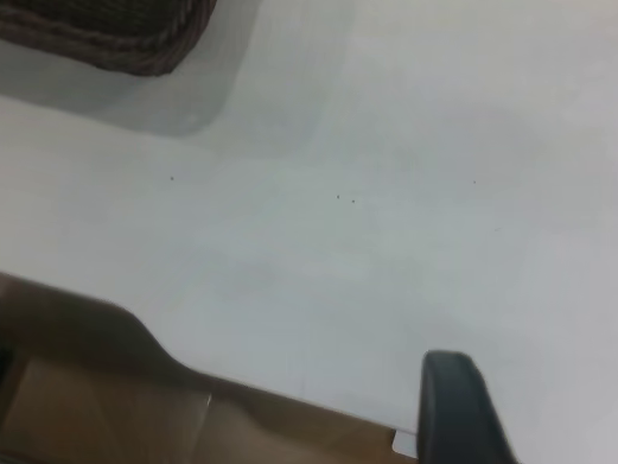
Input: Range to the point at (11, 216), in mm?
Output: 449
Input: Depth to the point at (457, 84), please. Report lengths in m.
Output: 0.480
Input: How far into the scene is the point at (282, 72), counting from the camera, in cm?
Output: 48.0
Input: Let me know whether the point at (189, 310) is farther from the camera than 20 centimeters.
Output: yep
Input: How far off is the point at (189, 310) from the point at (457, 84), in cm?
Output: 22.8
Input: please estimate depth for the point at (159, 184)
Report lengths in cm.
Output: 45.7
